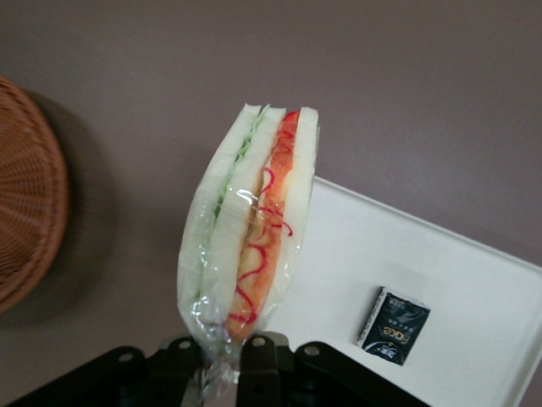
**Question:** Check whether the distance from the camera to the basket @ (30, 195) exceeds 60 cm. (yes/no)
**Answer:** no

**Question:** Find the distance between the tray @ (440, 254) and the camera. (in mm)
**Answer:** 385 mm

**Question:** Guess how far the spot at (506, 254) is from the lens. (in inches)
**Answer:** 15.1 in

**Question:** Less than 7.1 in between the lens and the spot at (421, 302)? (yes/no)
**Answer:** no

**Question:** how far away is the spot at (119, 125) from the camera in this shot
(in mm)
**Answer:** 393 mm

